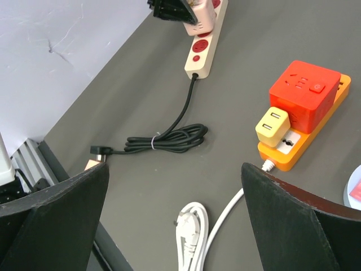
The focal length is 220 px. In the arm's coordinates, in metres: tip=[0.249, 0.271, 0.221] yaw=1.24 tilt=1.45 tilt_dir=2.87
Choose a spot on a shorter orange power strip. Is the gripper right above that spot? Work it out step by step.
Shorter orange power strip: pixel (288, 153)
Going straight down, the gripper lands at: (239, 224)
Gap right in the picture ≈ 0.083 m
Gap up in the picture ≈ 0.078 m
Picture right, in the arm's axes = (cos(yaw), sin(yaw)) = (cos(1.24), sin(1.24)) = (0.325, 0.946)
Picture up, in the arm's axes = (-sin(yaw), cos(yaw)) = (-0.946, 0.325)
Move = gap right × picture right + gap up × picture up = 0.083 × (0.325, 0.946) + 0.078 × (-0.946, 0.325) = (-0.047, 0.104) m
Target = tip + move = (0.249, 0.271) + (-0.047, 0.104) = (0.202, 0.375) m
Distance to move = √((-0.047)² + 0.104²) = 0.114 m
Lined up (within 0.02 m)? 0.114 ≥ 0.02, so no
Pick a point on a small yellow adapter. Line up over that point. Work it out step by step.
Small yellow adapter: pixel (272, 125)
Going straight down, the gripper lands at: (239, 224)
Gap right in the picture ≈ 0.072 m
Gap up in the picture ≈ 0.096 m
Picture right, in the arm's axes = (cos(yaw), sin(yaw)) = (cos(1.24), sin(1.24)) = (0.325, 0.946)
Picture up, in the arm's axes = (-sin(yaw), cos(yaw)) = (-0.946, 0.325)
Move = gap right × picture right + gap up × picture up = 0.072 × (0.325, 0.946) + 0.096 × (-0.946, 0.325) = (-0.067, 0.099) m
Target = tip + move = (0.249, 0.271) + (-0.067, 0.099) = (0.182, 0.370) m
Distance to move = √((-0.067)² + 0.099²) = 0.120 m
Lined up before moving (within 0.02 m)? 0.120 ≥ 0.02, so no
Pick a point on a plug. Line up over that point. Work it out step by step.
Plug: pixel (305, 93)
Going straight down, the gripper lands at: (239, 224)
Gap right in the picture ≈ 0.114 m
Gap up in the picture ≈ 0.117 m
Picture right, in the arm's axes = (cos(yaw), sin(yaw)) = (cos(1.24), sin(1.24)) = (0.325, 0.946)
Picture up, in the arm's axes = (-sin(yaw), cos(yaw)) = (-0.946, 0.325)
Move = gap right × picture right + gap up × picture up = 0.114 × (0.325, 0.946) + 0.117 × (-0.946, 0.325) = (-0.074, 0.146) m
Target = tip + move = (0.249, 0.271) + (-0.074, 0.146) = (0.175, 0.417) m
Distance to move = √((-0.074)² + 0.146²) = 0.164 m
Lined up before moving (within 0.02 m)? 0.164 ≥ 0.02, so no
